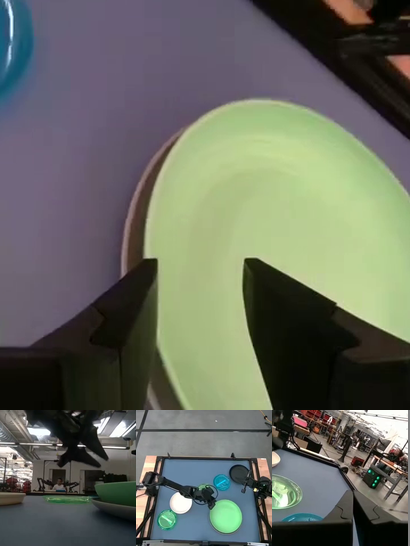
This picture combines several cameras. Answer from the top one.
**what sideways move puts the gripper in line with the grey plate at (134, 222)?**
Should be 1.1 inches to the left.

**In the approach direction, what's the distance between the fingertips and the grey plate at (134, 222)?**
Estimated 3.7 inches.

